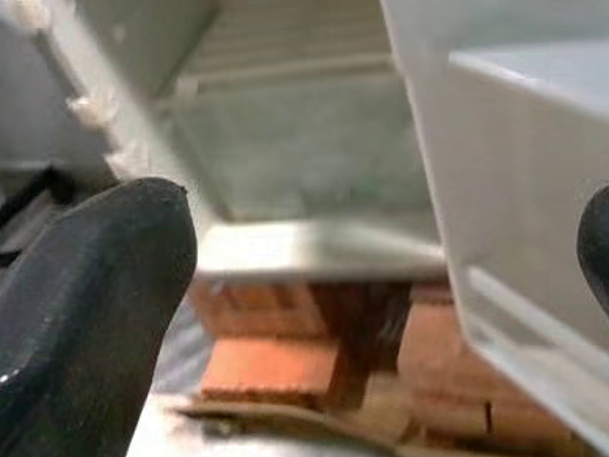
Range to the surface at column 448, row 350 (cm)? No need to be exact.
74

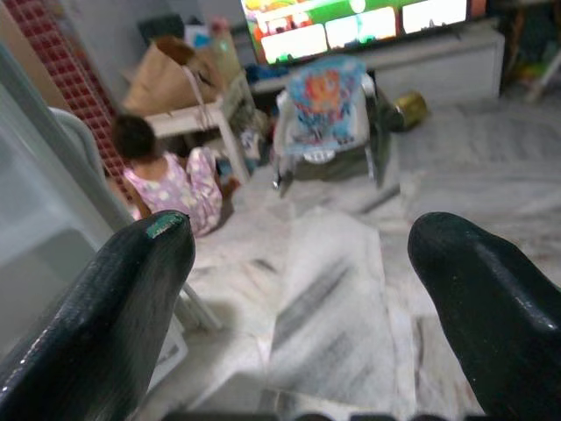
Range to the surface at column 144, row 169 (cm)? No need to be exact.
126

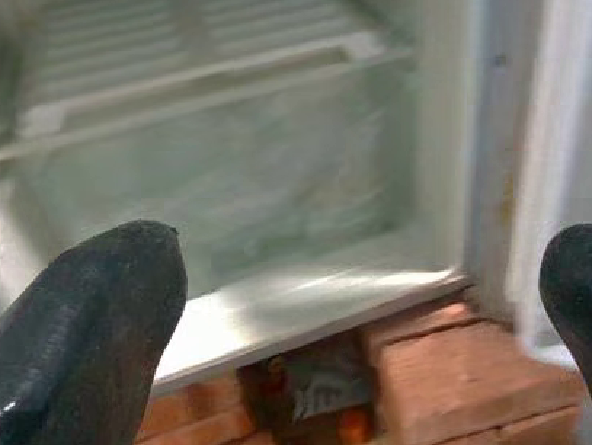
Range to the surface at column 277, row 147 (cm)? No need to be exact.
55

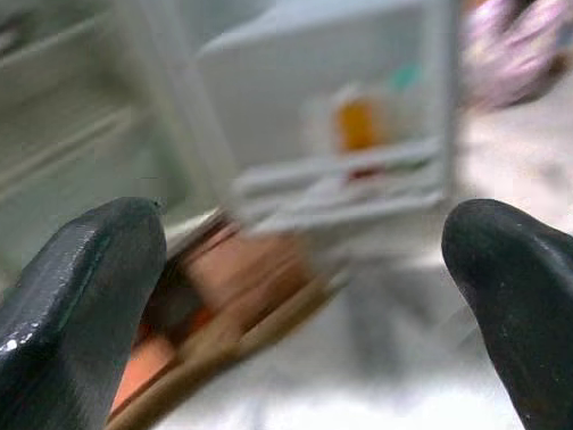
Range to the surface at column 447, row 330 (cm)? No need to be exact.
89

